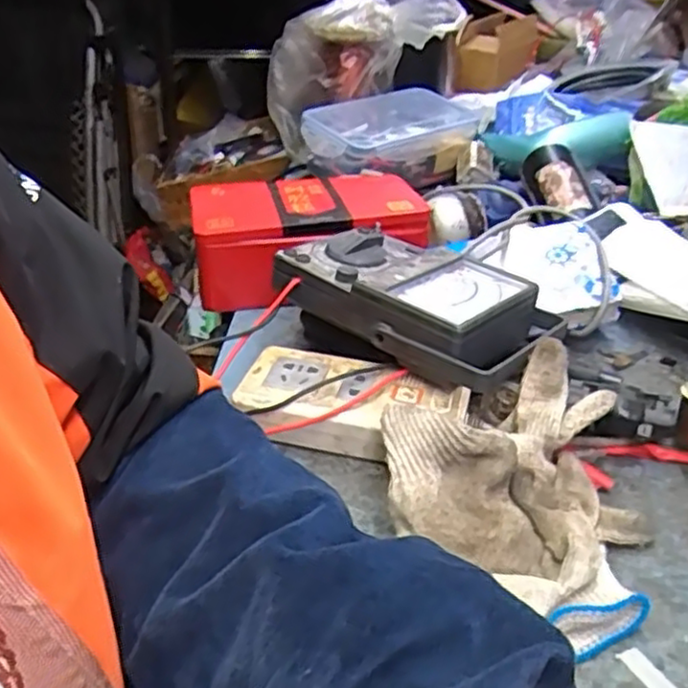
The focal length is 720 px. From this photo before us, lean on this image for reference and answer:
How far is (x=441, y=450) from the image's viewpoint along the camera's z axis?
399 millimetres

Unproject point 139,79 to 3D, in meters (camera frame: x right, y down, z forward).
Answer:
(-0.593, -0.768, 2.083)

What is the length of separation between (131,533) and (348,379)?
8.05 inches

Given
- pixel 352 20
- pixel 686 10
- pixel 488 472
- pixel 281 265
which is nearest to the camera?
pixel 488 472

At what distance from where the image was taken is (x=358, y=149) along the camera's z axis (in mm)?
826

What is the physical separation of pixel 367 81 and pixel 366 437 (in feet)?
2.06

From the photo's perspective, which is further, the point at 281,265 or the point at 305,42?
the point at 305,42

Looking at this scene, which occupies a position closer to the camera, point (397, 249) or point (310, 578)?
point (310, 578)

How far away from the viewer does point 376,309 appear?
1.563 ft

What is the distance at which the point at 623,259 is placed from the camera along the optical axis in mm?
619

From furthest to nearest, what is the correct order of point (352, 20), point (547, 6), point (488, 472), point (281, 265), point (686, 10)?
point (547, 6) > point (686, 10) > point (352, 20) > point (281, 265) > point (488, 472)

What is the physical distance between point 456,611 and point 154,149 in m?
1.99

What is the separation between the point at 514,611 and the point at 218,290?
1.445ft

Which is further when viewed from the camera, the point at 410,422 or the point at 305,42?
the point at 305,42

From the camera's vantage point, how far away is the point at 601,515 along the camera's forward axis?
405mm

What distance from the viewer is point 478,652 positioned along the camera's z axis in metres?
0.24

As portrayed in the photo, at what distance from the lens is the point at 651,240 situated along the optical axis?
1.984 feet

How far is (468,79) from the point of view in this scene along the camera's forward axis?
131.6 centimetres

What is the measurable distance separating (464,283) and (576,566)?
0.750 feet

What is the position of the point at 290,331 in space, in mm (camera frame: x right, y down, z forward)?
(-44, -11, 601)

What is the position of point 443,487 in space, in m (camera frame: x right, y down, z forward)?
(0.054, 0.078, 0.390)

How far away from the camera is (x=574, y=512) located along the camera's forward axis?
386mm

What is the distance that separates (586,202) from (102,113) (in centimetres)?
160.6
